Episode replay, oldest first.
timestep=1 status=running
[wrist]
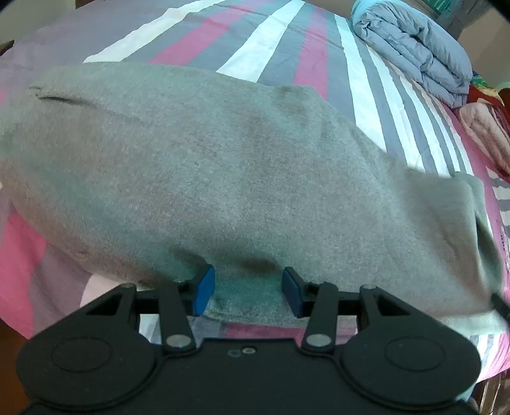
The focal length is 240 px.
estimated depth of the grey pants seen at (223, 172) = 7.5 inches.
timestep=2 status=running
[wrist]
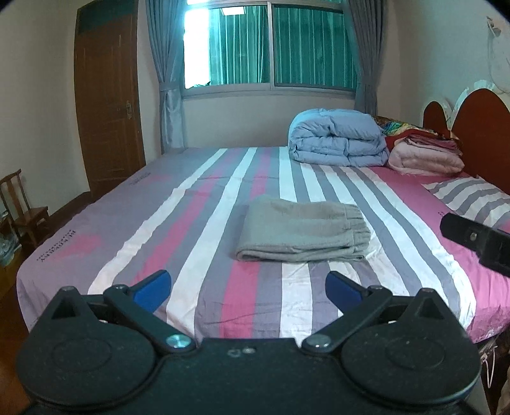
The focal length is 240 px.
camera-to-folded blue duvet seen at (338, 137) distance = 44.7 inches.
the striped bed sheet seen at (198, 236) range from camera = 24.3 inches.
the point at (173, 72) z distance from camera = 62.2 inches.
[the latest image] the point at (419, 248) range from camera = 20.5 inches.
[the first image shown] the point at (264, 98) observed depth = 9.5 inches.
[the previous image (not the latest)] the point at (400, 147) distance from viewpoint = 13.0 inches.
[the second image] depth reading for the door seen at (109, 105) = 68.1 inches.
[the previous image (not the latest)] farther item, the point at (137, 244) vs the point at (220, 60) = The point at (220, 60).
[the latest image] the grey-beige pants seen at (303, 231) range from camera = 20.8 inches.
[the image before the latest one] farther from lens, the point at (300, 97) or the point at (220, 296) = The point at (300, 97).
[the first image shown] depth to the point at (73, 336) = 2.1 inches.
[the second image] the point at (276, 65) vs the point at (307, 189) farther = The point at (276, 65).
